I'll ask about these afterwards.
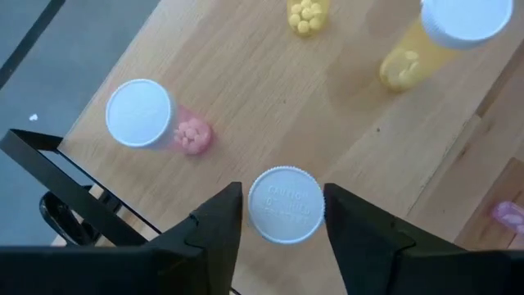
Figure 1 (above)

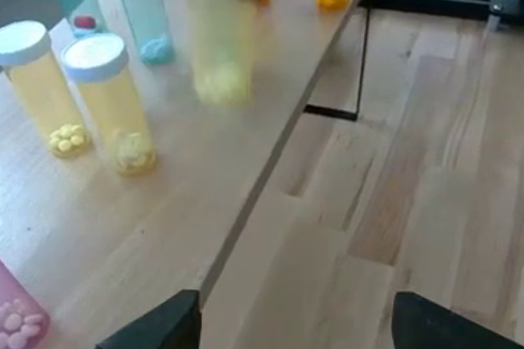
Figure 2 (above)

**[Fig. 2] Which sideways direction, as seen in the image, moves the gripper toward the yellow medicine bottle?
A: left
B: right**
A

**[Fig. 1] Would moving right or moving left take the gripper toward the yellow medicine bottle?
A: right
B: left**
A

